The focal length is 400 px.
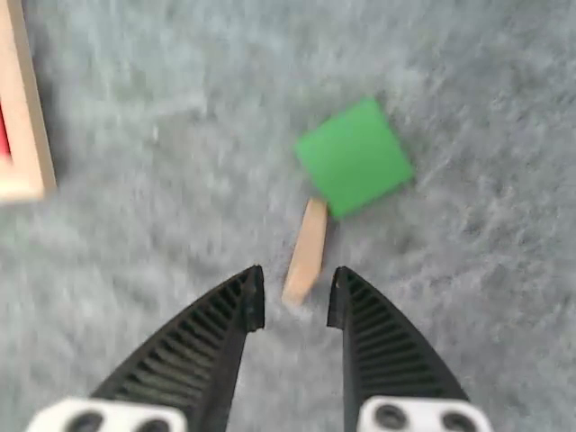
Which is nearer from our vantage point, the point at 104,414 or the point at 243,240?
the point at 104,414

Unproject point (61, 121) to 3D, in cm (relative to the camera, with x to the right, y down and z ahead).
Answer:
(-9.3, -3.7, 16.0)

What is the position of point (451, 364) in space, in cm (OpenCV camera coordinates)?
(7.0, 6.8, 18.7)

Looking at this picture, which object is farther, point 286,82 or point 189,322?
point 286,82

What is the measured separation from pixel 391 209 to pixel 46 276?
0.486 ft

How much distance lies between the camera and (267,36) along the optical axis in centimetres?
15.9

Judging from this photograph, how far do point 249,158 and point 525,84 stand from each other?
0.384ft

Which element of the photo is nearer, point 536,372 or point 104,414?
point 104,414

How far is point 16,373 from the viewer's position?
0.18 metres

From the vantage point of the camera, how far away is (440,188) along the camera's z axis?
172 mm

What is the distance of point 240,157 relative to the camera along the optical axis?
0.17 meters

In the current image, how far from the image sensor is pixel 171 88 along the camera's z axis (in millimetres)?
160

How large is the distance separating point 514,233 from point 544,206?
0.68 inches

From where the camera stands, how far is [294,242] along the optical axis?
174mm

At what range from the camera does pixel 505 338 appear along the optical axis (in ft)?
0.61

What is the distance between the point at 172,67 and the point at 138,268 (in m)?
0.08

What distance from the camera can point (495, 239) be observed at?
17.6 centimetres

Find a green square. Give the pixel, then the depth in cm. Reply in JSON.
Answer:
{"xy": [353, 157], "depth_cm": 16.0}
